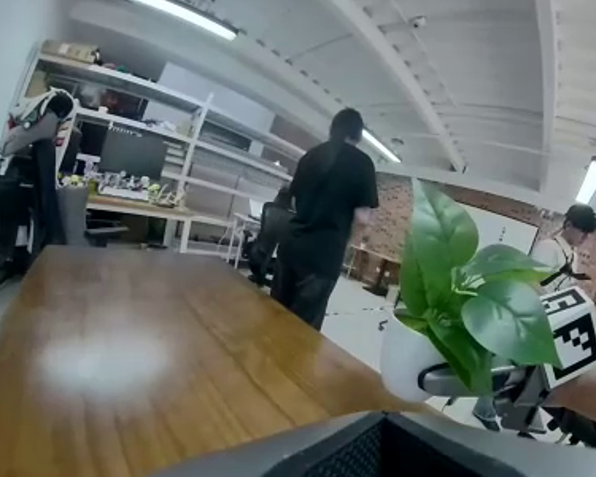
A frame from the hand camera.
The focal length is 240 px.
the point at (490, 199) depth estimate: 331 centimeters
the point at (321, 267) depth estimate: 117 centimeters
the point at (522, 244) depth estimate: 177 centimeters
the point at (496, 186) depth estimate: 323 centimeters
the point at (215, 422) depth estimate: 24 centimeters
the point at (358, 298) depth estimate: 369 centimeters
